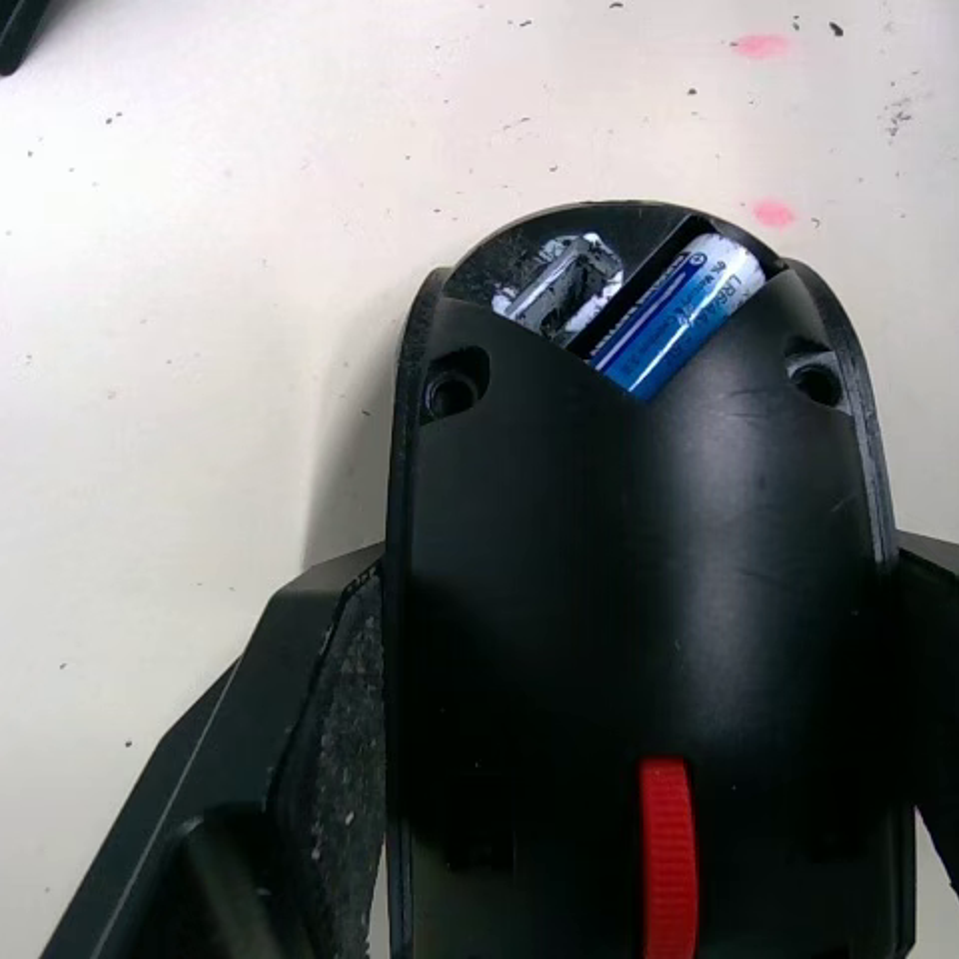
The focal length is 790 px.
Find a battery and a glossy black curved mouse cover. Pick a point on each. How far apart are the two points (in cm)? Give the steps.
Battery: at (712, 278), depth ≈ 9.4 cm
Glossy black curved mouse cover: at (628, 580), depth ≈ 8.1 cm
Difference in the image plane ≈ 3.6 cm
Depth difference = 9.4 − 8.1 = 1.3 cm
Distance = √(difference in the image plane² + depth difference²) = √(3.6² + 1.3²) = 3.8 cm
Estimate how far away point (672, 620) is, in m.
0.080
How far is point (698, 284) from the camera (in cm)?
9.4
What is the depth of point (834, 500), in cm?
8.5
